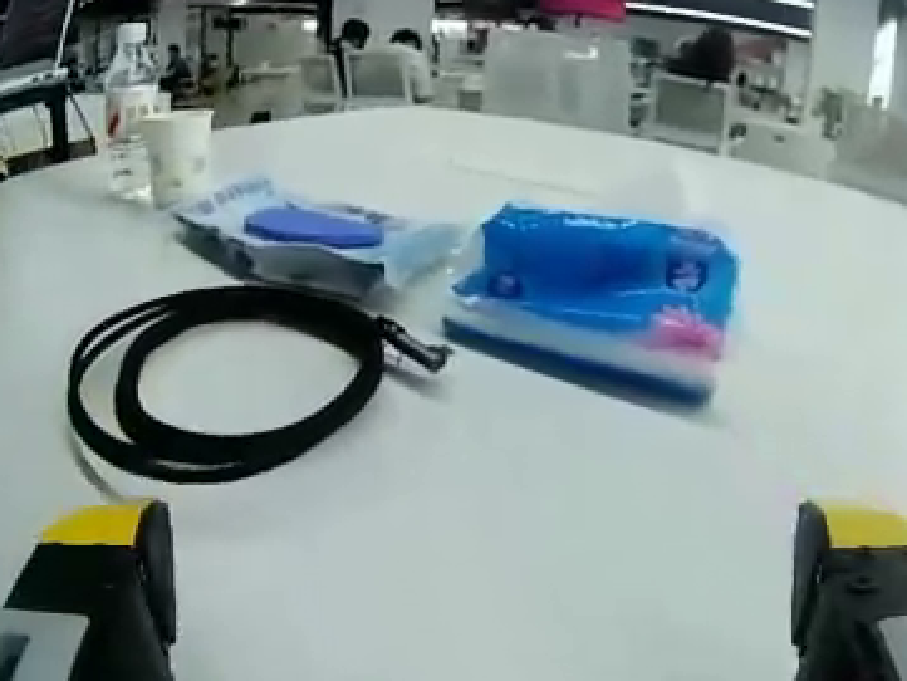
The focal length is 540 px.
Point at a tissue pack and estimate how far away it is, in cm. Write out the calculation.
Location: (599, 290)
Edges: (573, 369), (611, 215)
Apparent size = sqrt((611 - 573)^2 + (369 - 215)^2) = 159 px
Actual size: about 7.7 cm
Distance = focal length * actual size / apparent size = 540 * 7.7 / 159 = 26.2 cm
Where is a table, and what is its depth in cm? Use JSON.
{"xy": [626, 541], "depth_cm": 15.3}
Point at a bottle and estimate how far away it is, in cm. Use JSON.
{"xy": [129, 116], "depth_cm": 42.1}
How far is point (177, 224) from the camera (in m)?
0.401
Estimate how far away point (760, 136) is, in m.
2.794
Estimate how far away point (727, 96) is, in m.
2.512
